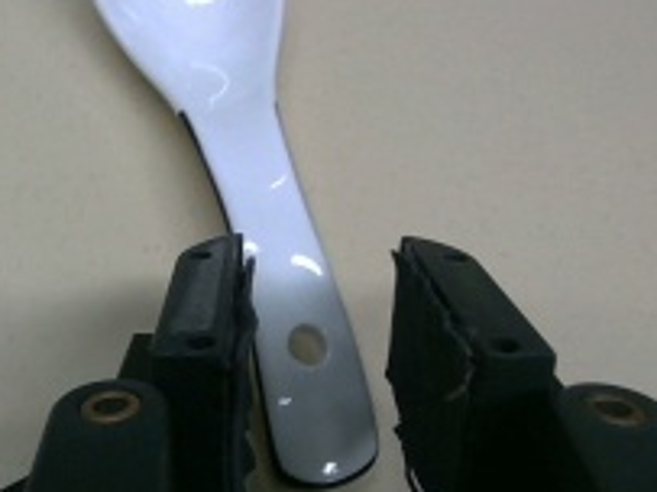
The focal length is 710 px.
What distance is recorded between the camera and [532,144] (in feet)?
0.558

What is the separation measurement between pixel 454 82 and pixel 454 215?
0.042 meters

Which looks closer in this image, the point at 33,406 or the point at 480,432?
the point at 480,432

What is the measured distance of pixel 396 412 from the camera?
0.351 ft

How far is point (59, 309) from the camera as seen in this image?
0.110 m

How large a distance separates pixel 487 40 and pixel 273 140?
8.3 centimetres

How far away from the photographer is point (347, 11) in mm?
179

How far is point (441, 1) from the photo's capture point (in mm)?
193

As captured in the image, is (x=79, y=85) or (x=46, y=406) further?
(x=79, y=85)

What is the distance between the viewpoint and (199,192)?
132 mm

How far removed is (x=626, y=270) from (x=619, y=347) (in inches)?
0.82

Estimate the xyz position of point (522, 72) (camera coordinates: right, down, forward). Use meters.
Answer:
(0.048, -0.044, 0.185)

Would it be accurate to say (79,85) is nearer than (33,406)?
No

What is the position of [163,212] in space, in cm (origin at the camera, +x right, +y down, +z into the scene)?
(-3.0, -0.6, 12.7)

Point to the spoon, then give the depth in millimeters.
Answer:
(224, 82), 138 millimeters

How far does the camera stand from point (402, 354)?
0.318ft

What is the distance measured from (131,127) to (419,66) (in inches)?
2.92

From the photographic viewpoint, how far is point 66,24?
147mm
